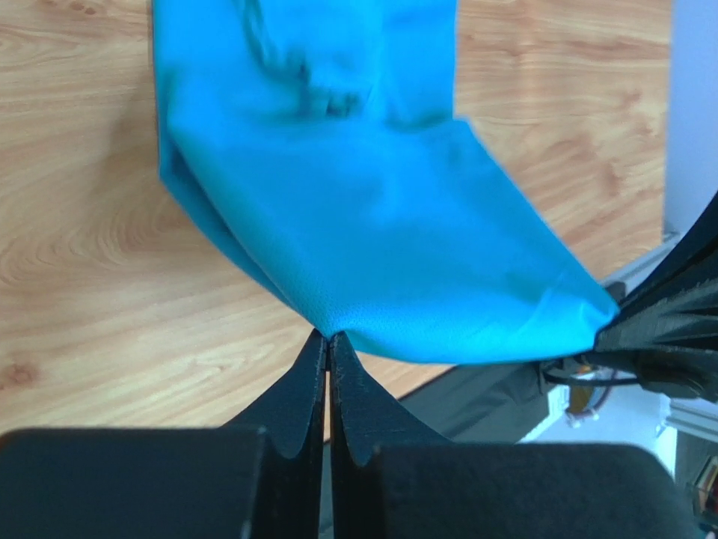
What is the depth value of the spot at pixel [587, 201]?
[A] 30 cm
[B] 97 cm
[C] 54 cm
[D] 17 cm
[C] 54 cm
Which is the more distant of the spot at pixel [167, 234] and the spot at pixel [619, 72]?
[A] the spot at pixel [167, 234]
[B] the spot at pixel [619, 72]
[B] the spot at pixel [619, 72]
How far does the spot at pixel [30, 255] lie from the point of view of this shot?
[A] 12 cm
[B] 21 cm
[B] 21 cm
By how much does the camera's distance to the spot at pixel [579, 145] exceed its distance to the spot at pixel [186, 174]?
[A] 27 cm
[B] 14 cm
[A] 27 cm
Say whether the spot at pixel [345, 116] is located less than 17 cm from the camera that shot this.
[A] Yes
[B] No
[B] No
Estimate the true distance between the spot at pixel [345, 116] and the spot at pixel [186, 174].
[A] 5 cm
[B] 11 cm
[B] 11 cm
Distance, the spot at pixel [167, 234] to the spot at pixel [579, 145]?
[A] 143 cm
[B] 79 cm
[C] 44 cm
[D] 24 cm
[C] 44 cm
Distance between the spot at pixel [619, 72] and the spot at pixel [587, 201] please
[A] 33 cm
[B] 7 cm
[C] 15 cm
[C] 15 cm
